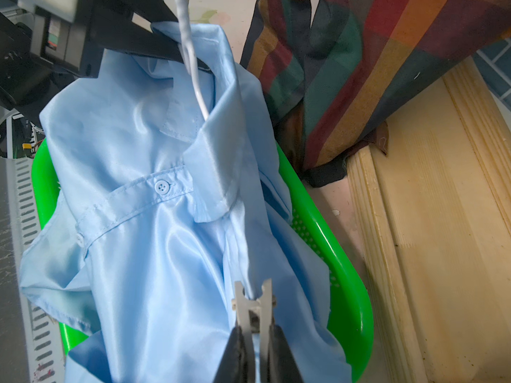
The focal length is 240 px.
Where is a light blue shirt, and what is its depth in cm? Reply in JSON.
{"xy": [168, 224], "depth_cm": 18.9}
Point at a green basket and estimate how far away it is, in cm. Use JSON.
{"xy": [350, 324], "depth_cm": 22.9}
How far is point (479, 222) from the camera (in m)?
0.36
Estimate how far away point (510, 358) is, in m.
0.30
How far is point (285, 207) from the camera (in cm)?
24.7
